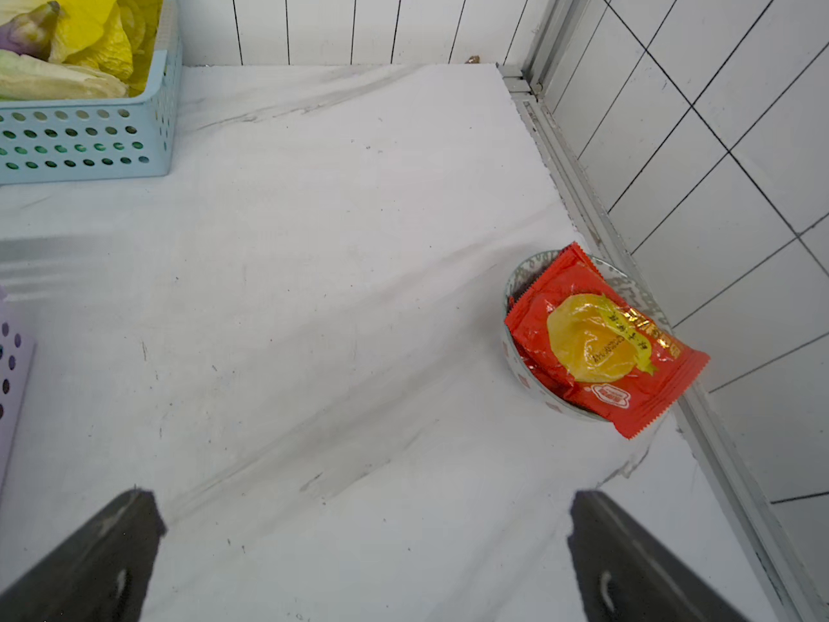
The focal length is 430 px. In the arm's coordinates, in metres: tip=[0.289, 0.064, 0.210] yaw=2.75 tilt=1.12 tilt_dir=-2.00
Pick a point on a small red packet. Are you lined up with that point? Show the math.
Small red packet: at (598, 342)
Going straight down, the gripper lands at: (338, 579)
Error right in the picture ≈ 0.164 m
Error up in the picture ≈ 0.121 m
Picture right, in the arm's axes = (cos(yaw), sin(yaw)) = (cos(2.75), sin(2.75)) = (-0.924, 0.382)
Picture up, in the arm's axes = (-sin(yaw), cos(yaw)) = (-0.382, -0.924)
Move = error right × picture right + error up × picture up = 0.164 × (-0.924, 0.382) + 0.121 × (-0.382, -0.924) = (-0.198, -0.049) m
New position = tip + move = (0.289, 0.064) + (-0.198, -0.049) = (0.091, 0.015) m
Length of the move = √((-0.198)² + (-0.049)²) = 0.204 m
Lined up (within 0.02 m)? 0.204 ≥ 0.02, so no
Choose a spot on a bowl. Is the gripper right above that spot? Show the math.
Bowl: at (534, 381)
Going straight down, the gripper lands at: (338, 579)
Error right in the picture ≈ 0.116 m
Error up in the picture ≈ 0.096 m
Picture right, in the arm's axes = (cos(yaw), sin(yaw)) = (cos(2.75), sin(2.75)) = (-0.924, 0.382)
Picture up, in the arm's axes = (-sin(yaw), cos(yaw)) = (-0.382, -0.924)
Move = error right × picture right + error up × picture up = 0.116 × (-0.924, 0.382) + 0.096 × (-0.382, -0.924) = (-0.144, -0.044) m
New position = tip + move = (0.289, 0.064) + (-0.144, -0.044) = (0.145, 0.020) m
Length of the move = √((-0.144)² + (-0.044)²) = 0.151 m
Lined up (within 0.02 m)? 0.151 ≥ 0.02, so no
